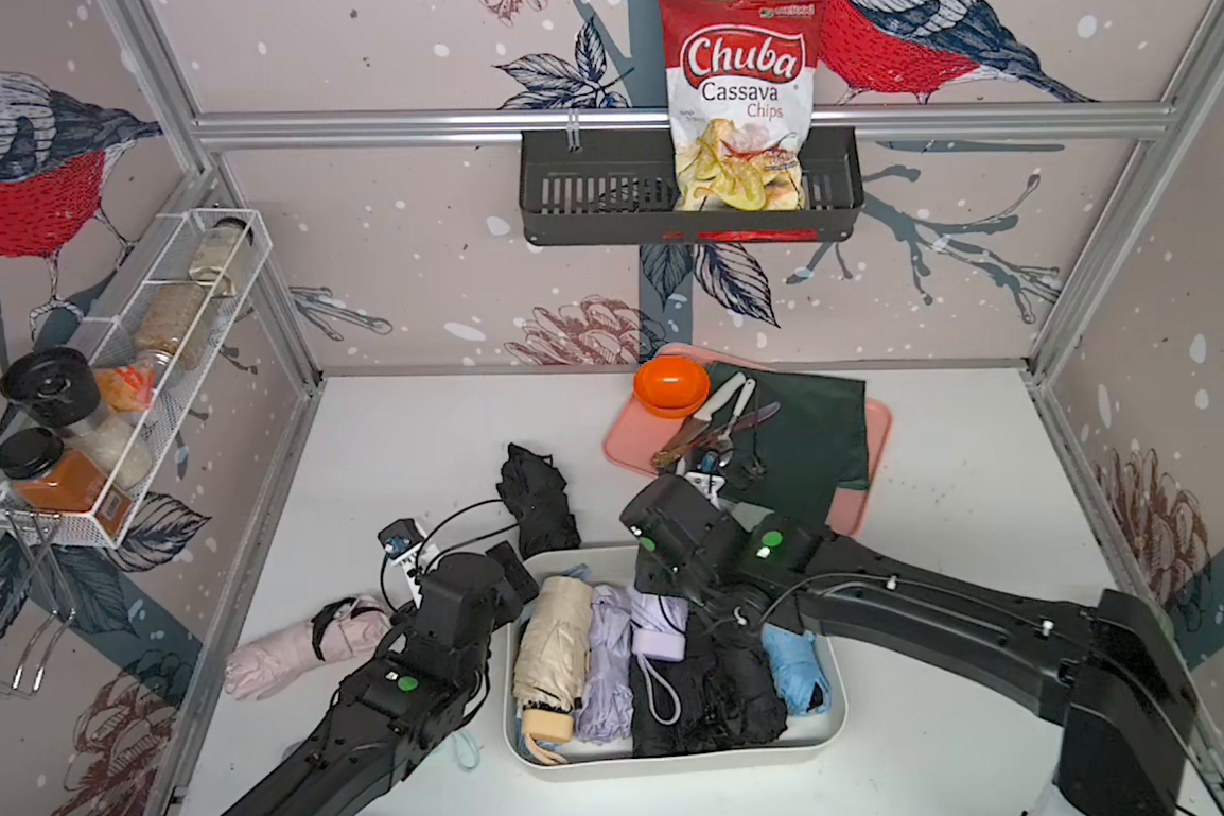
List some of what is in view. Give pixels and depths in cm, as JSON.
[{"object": "dark small spoon", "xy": [753, 469], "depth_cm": 108.0}, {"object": "orange plastic bowl", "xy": [667, 385], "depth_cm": 114.3}, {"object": "gold handled knife", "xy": [693, 427], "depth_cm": 115.6}, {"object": "white wire spice rack", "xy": [154, 350], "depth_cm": 76.2}]
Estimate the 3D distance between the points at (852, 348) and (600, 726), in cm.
74.4
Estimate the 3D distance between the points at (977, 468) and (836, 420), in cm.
20.8
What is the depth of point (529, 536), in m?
0.975
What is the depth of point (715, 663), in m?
0.861
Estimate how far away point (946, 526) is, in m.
1.050
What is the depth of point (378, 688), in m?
0.607
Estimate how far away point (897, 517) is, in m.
1.049
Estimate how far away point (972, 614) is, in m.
0.498
